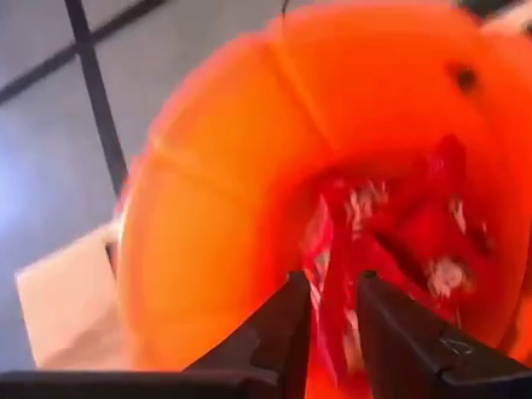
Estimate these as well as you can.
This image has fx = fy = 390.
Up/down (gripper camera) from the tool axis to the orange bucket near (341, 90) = Up
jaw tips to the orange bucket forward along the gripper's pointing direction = 8.4 centimeters
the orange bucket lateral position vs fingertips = Right: 0.8 centimeters
